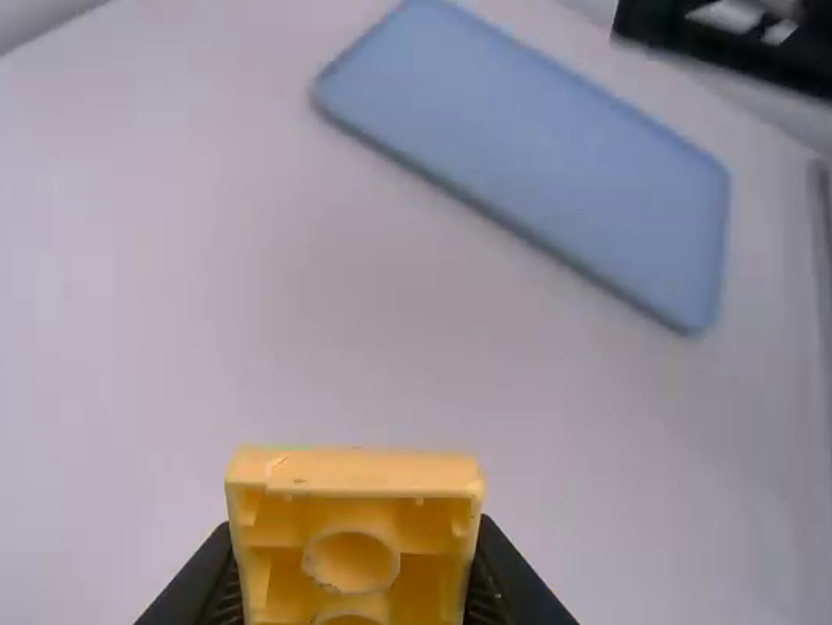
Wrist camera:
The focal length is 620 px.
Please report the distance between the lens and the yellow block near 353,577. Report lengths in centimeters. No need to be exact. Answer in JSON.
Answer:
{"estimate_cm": 8}
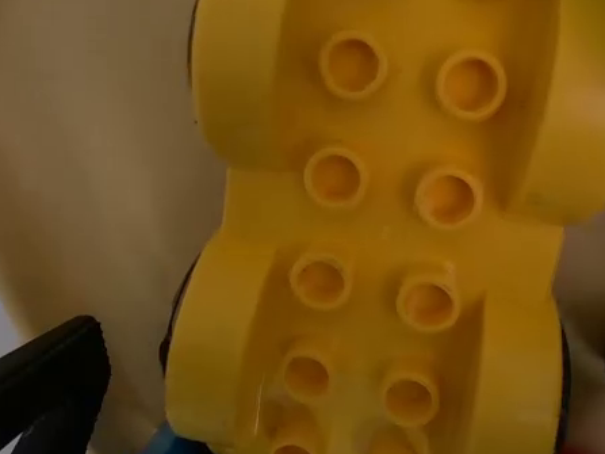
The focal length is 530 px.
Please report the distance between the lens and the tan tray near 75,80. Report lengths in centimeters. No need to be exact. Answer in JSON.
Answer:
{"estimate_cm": 10}
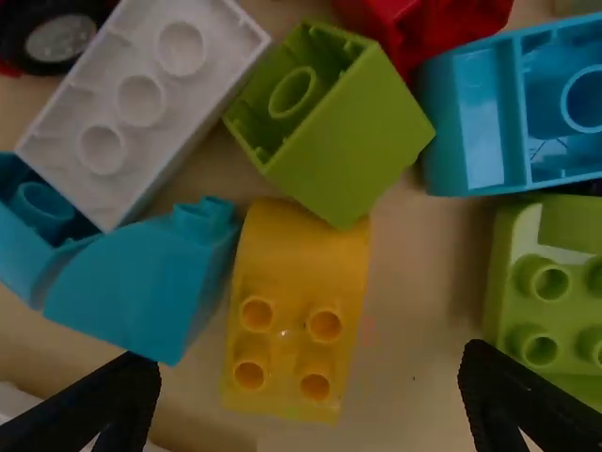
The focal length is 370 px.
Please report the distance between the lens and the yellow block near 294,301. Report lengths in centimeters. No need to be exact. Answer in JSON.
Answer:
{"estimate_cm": 9}
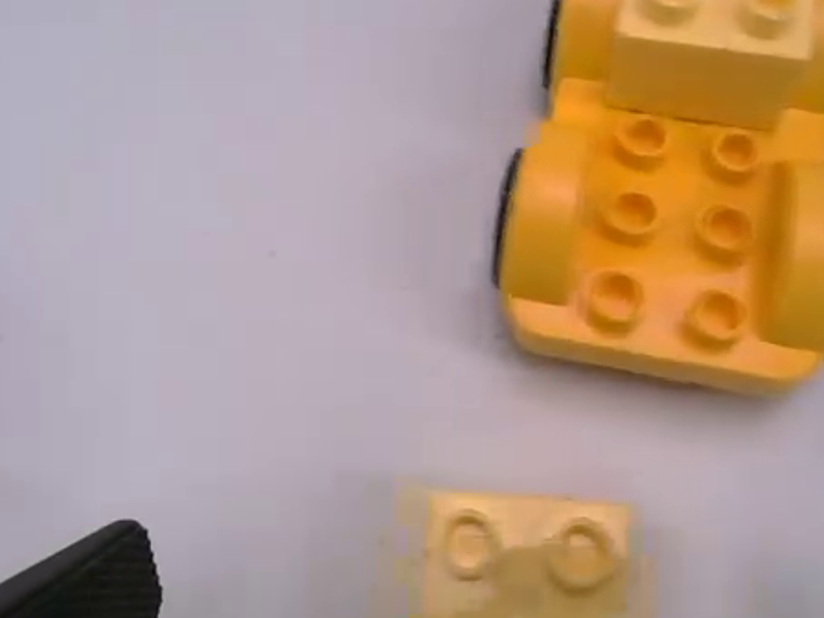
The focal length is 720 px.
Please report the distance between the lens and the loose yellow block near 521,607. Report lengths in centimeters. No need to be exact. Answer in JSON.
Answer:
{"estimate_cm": 10}
